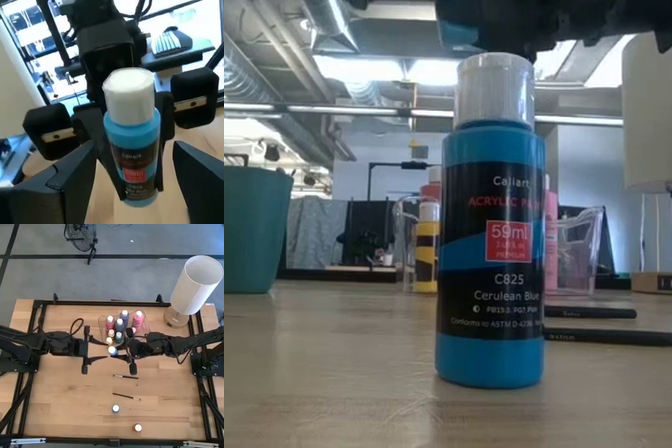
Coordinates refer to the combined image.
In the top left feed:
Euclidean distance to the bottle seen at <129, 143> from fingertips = 0.5 cm.
